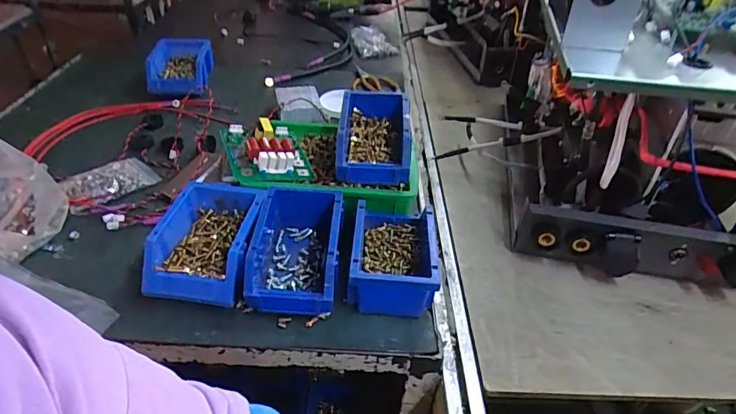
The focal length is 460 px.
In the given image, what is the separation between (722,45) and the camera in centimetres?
57.5

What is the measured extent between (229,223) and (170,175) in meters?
0.211

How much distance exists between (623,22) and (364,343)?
0.468 m

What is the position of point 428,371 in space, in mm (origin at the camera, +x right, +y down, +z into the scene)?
(69, 188, 523)

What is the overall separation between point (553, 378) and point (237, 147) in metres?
0.516

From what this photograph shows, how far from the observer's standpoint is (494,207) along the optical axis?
77.6cm

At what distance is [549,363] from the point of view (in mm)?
543

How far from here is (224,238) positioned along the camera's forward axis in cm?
58.9

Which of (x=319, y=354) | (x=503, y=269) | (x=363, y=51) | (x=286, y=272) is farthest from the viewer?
(x=363, y=51)

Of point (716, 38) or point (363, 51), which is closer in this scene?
point (716, 38)

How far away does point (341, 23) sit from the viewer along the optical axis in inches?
53.10

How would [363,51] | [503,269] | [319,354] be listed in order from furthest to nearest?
[363,51]
[503,269]
[319,354]

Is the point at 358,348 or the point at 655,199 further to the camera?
the point at 655,199

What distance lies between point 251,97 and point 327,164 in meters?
0.422

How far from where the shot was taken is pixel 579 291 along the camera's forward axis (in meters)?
0.631

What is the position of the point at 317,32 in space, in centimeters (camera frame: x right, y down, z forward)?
(-14.8, -51.6, 135.9)

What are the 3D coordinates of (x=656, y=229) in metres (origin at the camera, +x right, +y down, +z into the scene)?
(0.370, 0.028, 0.588)

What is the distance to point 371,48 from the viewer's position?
1.230 metres

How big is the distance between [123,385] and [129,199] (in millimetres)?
498

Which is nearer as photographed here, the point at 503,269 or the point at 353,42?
the point at 503,269

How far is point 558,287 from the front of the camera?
636 millimetres

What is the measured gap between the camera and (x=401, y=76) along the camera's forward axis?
3.809ft

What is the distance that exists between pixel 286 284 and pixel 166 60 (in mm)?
655
